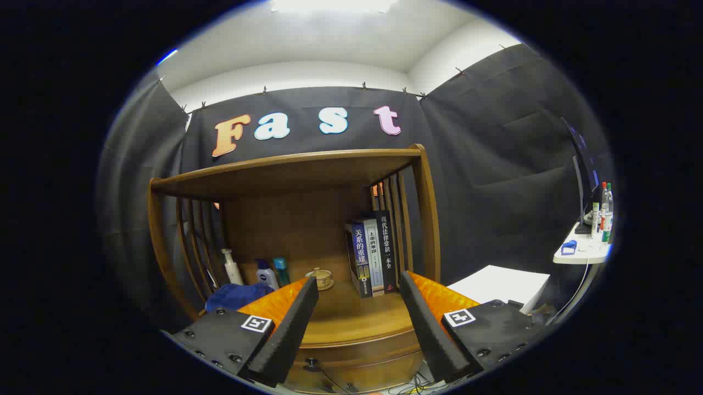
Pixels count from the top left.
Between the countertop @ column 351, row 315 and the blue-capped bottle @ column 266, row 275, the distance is 11 inches.
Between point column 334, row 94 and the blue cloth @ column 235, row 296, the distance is 56 inches.
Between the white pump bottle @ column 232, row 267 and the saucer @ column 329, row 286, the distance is 12 inches.
